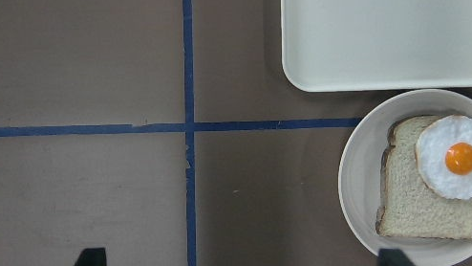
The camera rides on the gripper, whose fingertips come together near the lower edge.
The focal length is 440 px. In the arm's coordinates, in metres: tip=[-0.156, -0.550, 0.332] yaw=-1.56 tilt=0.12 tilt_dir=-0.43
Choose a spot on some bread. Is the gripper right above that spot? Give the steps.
Bread: at (410, 212)
Where the gripper would land: (203, 150)
Offset right in the picture: about 0.225 m
Offset up in the picture: about -0.073 m
Picture right, in the arm's axes = (cos(yaw), sin(yaw)) = (cos(-1.56), sin(-1.56)) = (0.011, -1.000)
Picture up, in the arm's axes = (-sin(yaw), cos(yaw)) = (1.000, 0.011)
Move = offset right * picture right + offset up * picture up = 0.225 * (0.011, -1.000) + (-0.073) * (1.000, 0.011) = (-0.071, -0.226) m
Target = tip + move = (-0.156, -0.550) + (-0.071, -0.226) = (-0.227, -0.776) m
Length of the move = sqrt((-0.071)^2 + (-0.226)^2) = 0.237 m
Lined up (within 0.02 m)? 0.237 >= 0.02, so no
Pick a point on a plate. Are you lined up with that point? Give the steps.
Plate: at (359, 165)
Where the gripper would land: (203, 150)
Offset right in the picture: about 0.176 m
Offset up in the picture: about -0.021 m
Picture right, in the arm's axes = (cos(yaw), sin(yaw)) = (cos(-1.56), sin(-1.56)) = (0.011, -1.000)
Picture up, in the arm's axes = (-sin(yaw), cos(yaw)) = (1.000, 0.011)
Move = offset right * picture right + offset up * picture up = 0.176 * (0.011, -1.000) + (-0.021) * (1.000, 0.011) = (-0.019, -0.176) m
Target = tip + move = (-0.156, -0.550) + (-0.019, -0.176) = (-0.175, -0.726) m
Length of the move = sqrt((-0.019)^2 + (-0.176)^2) = 0.177 m
Lined up (within 0.02 m)? 0.177 >= 0.02, so no
